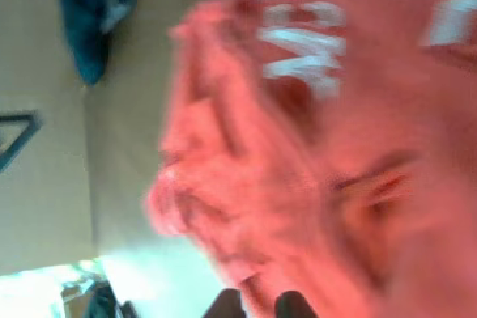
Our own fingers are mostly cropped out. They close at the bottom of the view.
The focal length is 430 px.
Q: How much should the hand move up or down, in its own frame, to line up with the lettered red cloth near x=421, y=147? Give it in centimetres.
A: 1.4 cm up
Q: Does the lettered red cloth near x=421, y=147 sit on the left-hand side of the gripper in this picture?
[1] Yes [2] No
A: [2] No
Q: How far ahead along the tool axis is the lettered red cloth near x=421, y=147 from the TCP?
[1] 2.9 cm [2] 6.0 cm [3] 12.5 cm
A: [2] 6.0 cm
